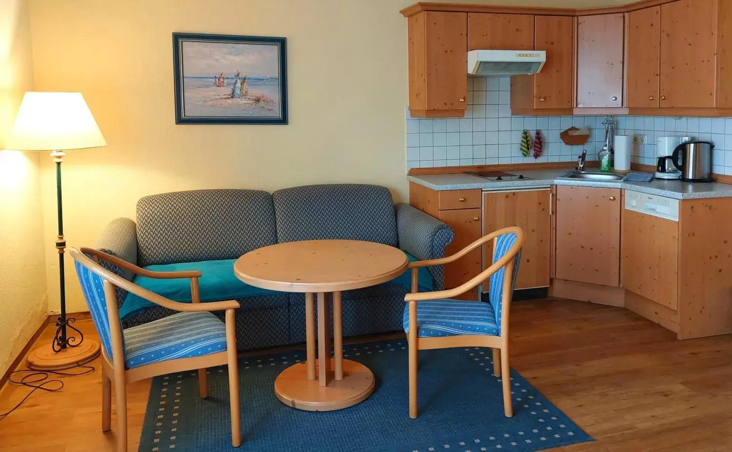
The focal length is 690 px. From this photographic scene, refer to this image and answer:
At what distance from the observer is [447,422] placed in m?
2.88

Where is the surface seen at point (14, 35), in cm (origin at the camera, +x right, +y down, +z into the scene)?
(-187, -101, 365)

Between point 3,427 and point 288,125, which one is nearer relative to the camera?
point 3,427

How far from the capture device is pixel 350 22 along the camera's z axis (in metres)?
4.47

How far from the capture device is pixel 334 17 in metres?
4.43

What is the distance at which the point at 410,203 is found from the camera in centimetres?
479

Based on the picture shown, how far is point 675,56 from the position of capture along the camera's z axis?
4.12 meters

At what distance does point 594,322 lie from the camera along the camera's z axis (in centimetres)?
417

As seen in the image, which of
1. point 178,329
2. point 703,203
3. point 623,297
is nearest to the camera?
point 178,329

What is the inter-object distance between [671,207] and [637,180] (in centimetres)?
48

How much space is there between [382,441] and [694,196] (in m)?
2.21

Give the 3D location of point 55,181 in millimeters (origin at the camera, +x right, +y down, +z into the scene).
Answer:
(-1856, -264, 4102)

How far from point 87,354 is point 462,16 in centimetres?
299

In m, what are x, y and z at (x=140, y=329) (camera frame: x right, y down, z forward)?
(-0.91, 0.42, 2.78)

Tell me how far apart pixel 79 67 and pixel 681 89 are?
3.57 m

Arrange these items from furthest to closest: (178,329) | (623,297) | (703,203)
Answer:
(623,297), (703,203), (178,329)

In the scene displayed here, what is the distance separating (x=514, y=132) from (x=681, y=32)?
1278mm

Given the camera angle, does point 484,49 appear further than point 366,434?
Yes

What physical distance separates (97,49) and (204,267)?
4.82 ft

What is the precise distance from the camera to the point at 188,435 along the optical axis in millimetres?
2812

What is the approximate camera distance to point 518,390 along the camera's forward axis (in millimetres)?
3193

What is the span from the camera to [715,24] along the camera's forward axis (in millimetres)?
3811

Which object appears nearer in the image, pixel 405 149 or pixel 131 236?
pixel 131 236
